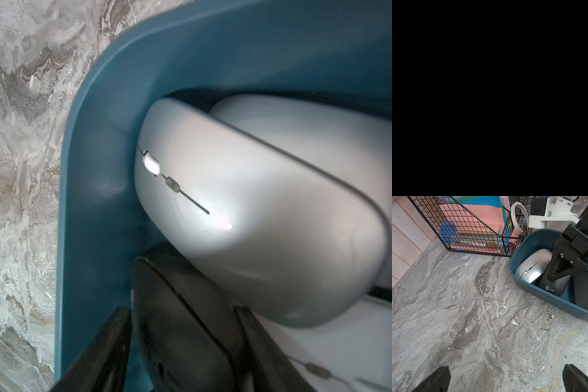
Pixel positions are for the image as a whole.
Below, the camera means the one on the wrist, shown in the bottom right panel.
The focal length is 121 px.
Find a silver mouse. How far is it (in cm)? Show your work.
Position in the image: (532, 268)
Endpoints: (527, 257), (542, 273)
Size in pixels = sqrt((542 - 527)**2 + (273 - 257)**2) = 22 px
Actual size ~ 5.5 cm
Depth = focal length * actual size / size in pixels = 121 * 5.5 / 22 = 30.2 cm
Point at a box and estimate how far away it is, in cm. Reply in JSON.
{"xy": [570, 306], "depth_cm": 23.6}
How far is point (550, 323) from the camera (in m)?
0.287
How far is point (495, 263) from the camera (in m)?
0.396
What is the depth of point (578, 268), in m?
0.211
